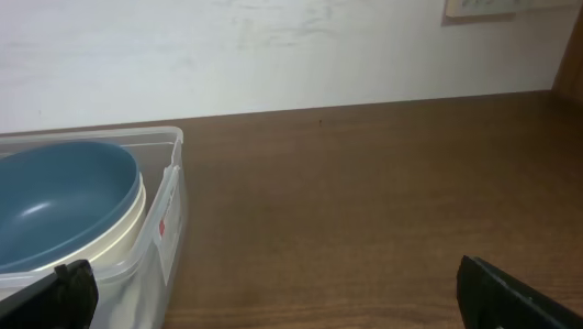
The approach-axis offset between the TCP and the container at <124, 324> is 9.4 centimeters.
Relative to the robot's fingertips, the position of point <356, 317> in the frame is lower.
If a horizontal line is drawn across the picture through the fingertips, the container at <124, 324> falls below it.
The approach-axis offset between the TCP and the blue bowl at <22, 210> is 21.1 centimeters.
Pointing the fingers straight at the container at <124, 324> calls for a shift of 9.6 centimeters to the left and 13.4 centimeters down.
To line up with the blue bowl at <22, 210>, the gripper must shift left.
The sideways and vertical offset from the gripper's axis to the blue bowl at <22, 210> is 23.7 centimeters to the left and 12.5 centimeters down.
